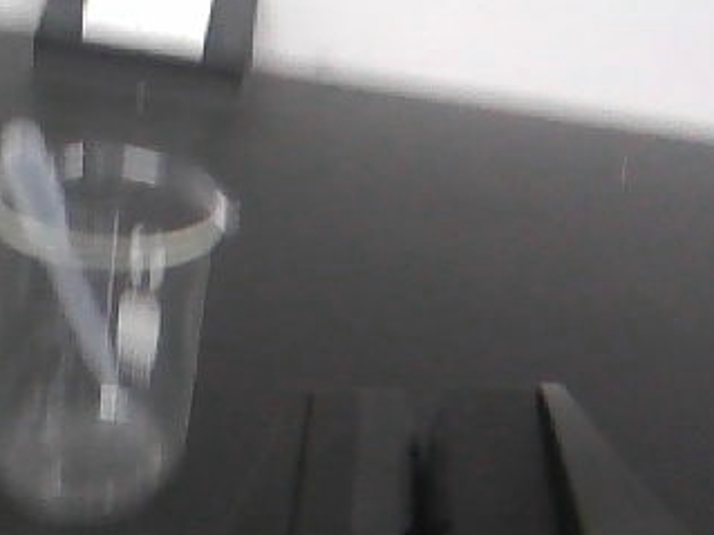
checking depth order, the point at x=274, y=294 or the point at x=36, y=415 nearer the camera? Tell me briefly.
The point at x=36, y=415, I think.
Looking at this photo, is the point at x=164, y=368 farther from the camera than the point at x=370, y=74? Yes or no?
No
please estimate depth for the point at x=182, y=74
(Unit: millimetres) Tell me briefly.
Estimated at 787 mm.
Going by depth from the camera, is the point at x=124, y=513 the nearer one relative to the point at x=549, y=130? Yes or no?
Yes
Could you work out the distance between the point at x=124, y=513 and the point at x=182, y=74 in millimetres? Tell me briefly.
Around 464 mm, point to point.
